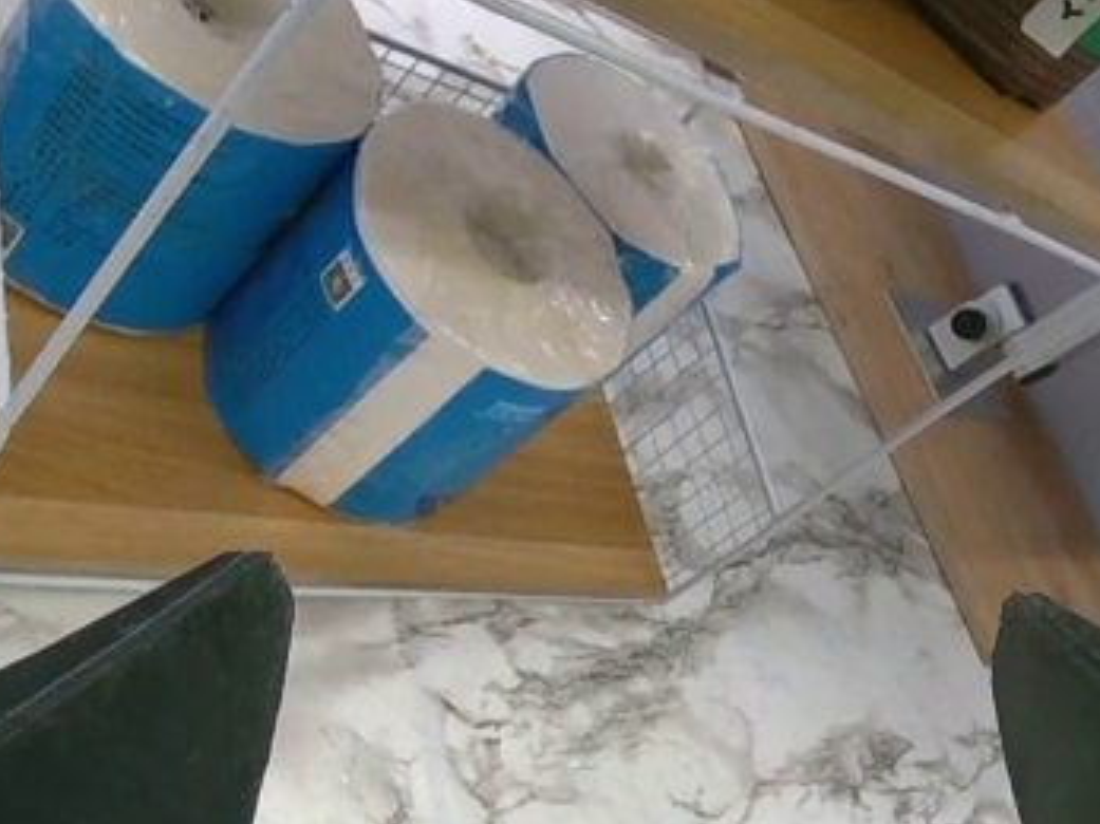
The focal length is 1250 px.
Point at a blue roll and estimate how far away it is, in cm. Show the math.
Position in the image: (622, 144)
Edge pixels: (557, 53), (696, 303)
Apparent size = sqrt((696 - 557)^2 + (303 - 53)^2) = 286 px
Real size ≈ 11.6 cm
Distance = focal length * real size / apparent size = 1250 * 11.6 / 286 = 50.7 cm
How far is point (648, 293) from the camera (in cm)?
47.9
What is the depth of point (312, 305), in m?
0.383
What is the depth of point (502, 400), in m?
0.390
